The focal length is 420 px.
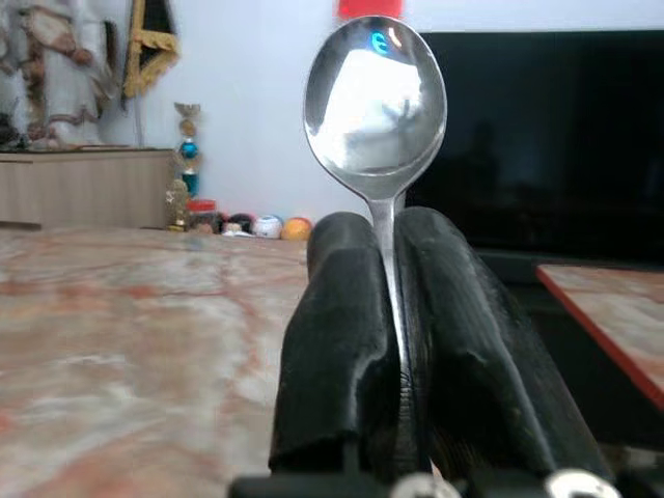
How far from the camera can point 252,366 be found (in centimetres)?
43.1

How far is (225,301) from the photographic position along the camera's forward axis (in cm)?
60.7

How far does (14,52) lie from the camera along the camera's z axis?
118.7 cm

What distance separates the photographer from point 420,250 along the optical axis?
74mm

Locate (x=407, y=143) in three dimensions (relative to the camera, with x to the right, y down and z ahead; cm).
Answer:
(1.9, -2.6, 10.9)

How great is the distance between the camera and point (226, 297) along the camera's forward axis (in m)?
0.63

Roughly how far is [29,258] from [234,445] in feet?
2.40

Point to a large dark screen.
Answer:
(551,136)

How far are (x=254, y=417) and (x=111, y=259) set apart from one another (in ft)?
1.99

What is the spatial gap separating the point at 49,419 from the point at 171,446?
10.8 cm

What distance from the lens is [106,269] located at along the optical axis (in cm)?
74.7

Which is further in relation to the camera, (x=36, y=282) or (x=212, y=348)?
(x=36, y=282)

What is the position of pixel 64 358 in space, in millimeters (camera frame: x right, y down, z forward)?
(-274, 116, 426)

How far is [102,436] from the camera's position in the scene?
0.31 metres

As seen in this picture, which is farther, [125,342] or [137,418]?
[125,342]

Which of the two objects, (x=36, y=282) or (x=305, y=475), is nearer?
(x=305, y=475)

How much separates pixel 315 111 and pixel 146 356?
0.41 m

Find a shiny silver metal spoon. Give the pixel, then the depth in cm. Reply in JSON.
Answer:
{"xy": [374, 98], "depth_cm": 10.9}

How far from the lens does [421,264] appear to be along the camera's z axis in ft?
0.23
